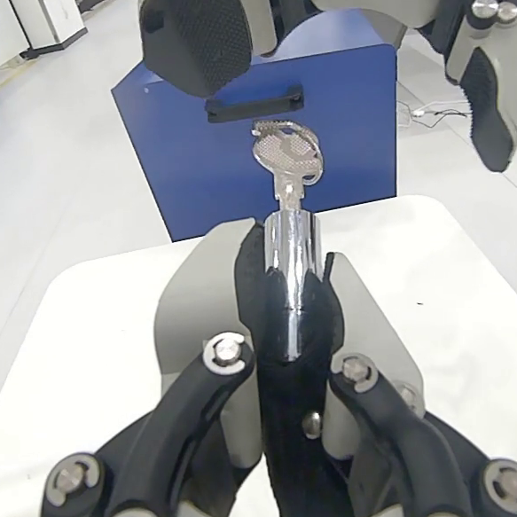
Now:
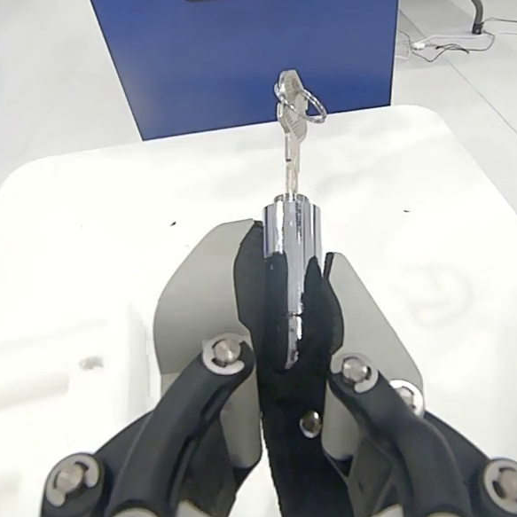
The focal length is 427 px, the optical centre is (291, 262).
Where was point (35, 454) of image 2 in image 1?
out of view
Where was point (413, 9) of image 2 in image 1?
[411, 78]
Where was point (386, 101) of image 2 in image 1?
[392, 192]
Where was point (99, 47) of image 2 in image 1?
[120, 132]
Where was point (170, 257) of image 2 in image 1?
hidden
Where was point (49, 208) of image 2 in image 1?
[91, 313]
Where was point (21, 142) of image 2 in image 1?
[49, 225]
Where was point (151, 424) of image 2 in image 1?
on the gripper
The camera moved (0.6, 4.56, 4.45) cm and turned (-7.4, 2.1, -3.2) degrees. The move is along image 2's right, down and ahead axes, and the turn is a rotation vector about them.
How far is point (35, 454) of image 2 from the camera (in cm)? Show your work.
Same point in image 1: out of view, so can't triangulate
Estimated depth: about 27.0 cm
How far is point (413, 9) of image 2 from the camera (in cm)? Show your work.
Same point in image 1: (411, 78)
Lens distortion: too large to triangulate
Estimated depth: about 261.1 cm
